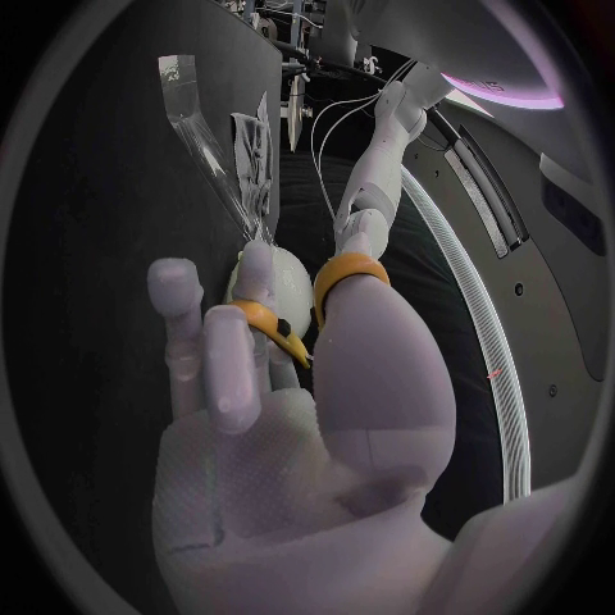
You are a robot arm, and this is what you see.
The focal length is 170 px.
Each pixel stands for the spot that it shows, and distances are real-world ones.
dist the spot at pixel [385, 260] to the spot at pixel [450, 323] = 0.67 metres
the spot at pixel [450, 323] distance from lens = 1.06 metres
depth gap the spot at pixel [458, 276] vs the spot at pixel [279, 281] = 1.00 metres
